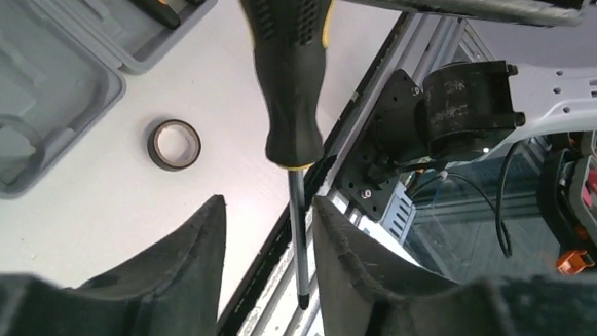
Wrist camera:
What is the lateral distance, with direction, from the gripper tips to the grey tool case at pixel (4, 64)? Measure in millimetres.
left: 183 millimetres
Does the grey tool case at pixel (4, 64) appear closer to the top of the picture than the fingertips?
yes
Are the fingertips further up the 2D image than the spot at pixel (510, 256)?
yes
